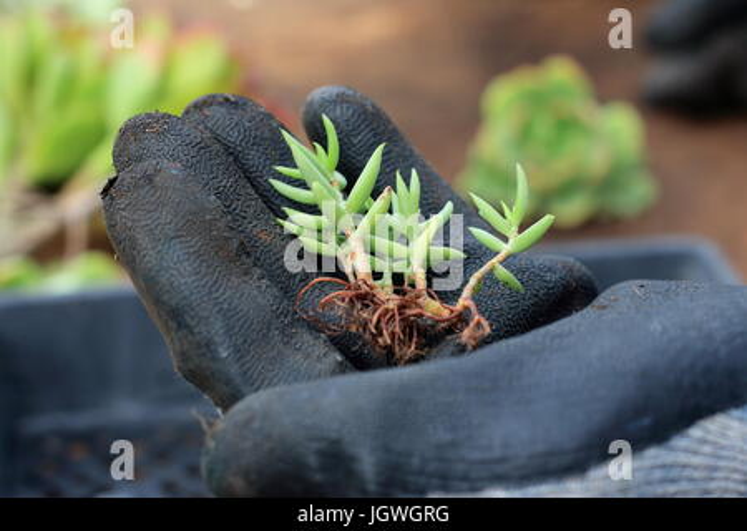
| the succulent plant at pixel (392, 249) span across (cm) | 7.1 |
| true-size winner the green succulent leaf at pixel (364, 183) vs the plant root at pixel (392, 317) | plant root |
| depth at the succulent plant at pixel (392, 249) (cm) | 40.7 |
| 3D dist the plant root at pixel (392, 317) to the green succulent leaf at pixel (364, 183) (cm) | 3.6 |
